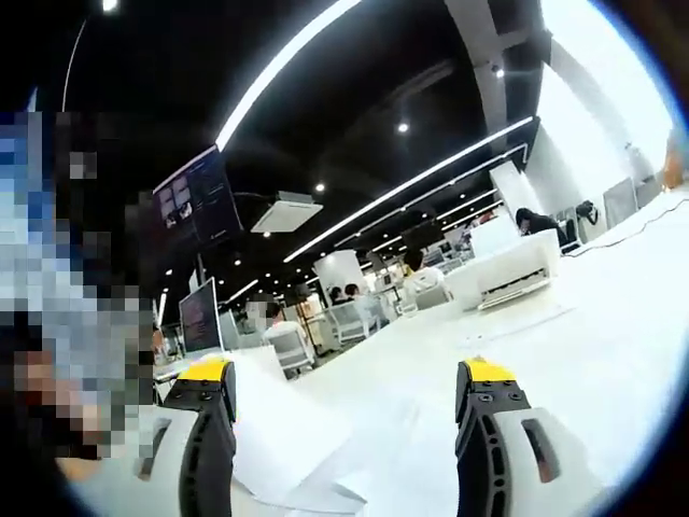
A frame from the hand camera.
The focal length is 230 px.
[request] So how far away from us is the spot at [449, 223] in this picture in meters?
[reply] 5.07m
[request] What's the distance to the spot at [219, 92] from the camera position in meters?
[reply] 1.34m
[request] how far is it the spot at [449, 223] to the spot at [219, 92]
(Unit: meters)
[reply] 5.25m
